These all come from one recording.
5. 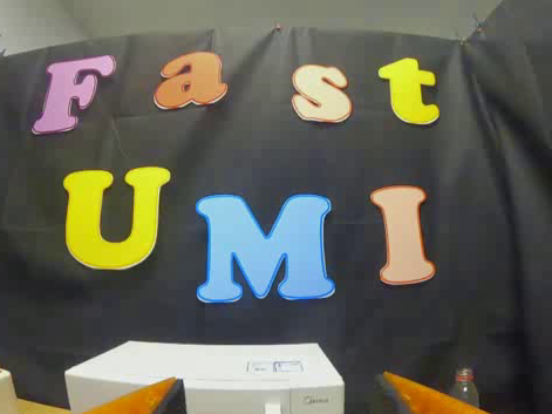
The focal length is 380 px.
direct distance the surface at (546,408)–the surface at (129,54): 166.0 centimeters
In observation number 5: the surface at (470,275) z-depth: 91.3 centimeters
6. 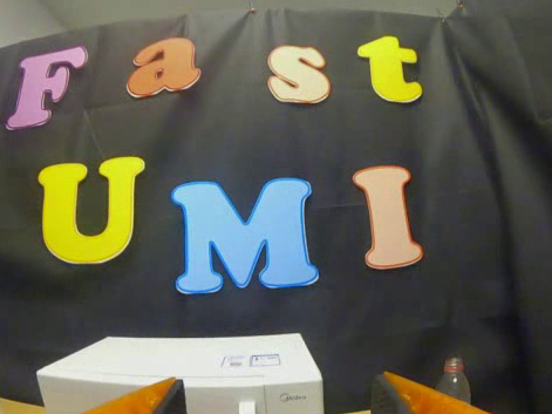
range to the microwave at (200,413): 40.6 centimeters
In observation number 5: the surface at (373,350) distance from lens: 88.4 centimeters
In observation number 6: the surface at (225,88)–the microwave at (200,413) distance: 92.6 centimeters
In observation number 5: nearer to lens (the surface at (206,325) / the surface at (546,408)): the surface at (546,408)
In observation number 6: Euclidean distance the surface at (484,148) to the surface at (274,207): 58.9 centimeters
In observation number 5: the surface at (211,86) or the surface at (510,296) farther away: the surface at (211,86)
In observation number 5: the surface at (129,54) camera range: 116.1 centimeters
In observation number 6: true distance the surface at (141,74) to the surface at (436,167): 91.0 centimeters
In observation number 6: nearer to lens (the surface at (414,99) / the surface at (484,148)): the surface at (484,148)
